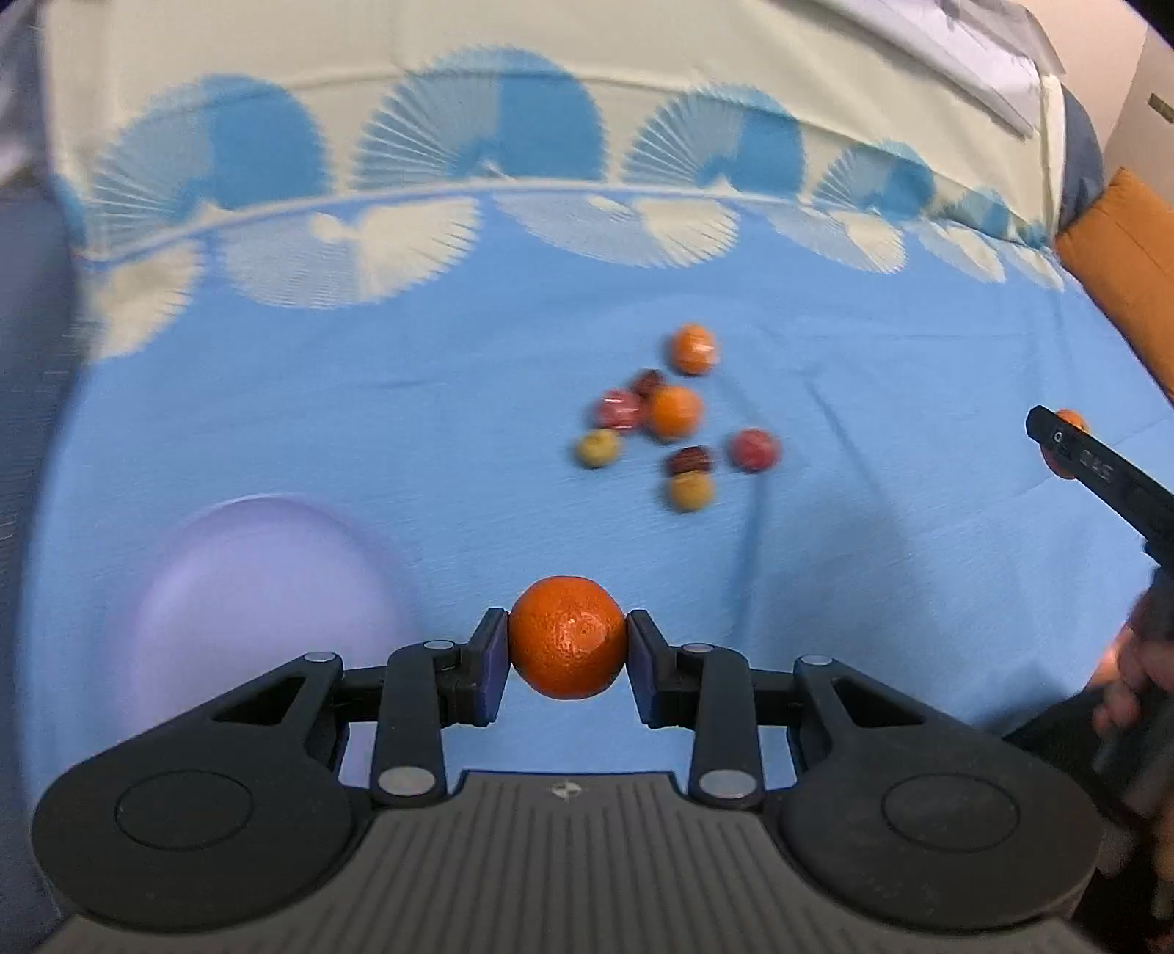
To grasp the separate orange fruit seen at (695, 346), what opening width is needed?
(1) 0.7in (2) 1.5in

2

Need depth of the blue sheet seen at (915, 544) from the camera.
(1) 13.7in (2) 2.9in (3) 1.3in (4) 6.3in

1

